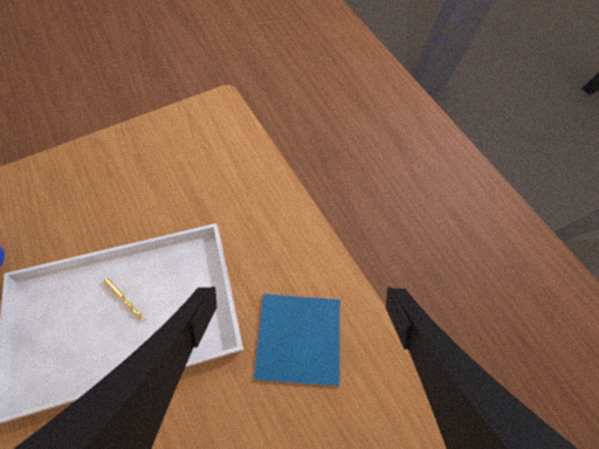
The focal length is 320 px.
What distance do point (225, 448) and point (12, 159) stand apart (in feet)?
1.506

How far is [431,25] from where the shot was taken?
2113 millimetres

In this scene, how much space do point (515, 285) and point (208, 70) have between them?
1.788 feet

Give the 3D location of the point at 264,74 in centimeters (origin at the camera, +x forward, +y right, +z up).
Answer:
(52.1, -5.7, 24.8)

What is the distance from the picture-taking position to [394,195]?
17.09 inches

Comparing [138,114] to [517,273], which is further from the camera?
[138,114]

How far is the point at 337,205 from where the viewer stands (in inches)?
16.68

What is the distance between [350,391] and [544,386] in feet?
0.698

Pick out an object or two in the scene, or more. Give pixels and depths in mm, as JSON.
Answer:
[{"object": "tile", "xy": [298, 340], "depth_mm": 344}, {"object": "tray", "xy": [96, 326], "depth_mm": 340}]

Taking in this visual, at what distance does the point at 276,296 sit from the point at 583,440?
0.347 meters

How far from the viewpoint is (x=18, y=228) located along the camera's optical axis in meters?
0.386

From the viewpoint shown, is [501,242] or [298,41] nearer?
[501,242]

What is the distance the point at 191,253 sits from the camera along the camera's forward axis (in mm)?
380

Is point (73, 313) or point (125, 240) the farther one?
point (125, 240)

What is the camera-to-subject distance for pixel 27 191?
0.408 meters

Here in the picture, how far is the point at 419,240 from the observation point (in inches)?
16.05

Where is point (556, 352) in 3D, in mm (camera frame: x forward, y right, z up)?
(357, 291, -145)

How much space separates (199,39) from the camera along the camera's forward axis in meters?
0.550
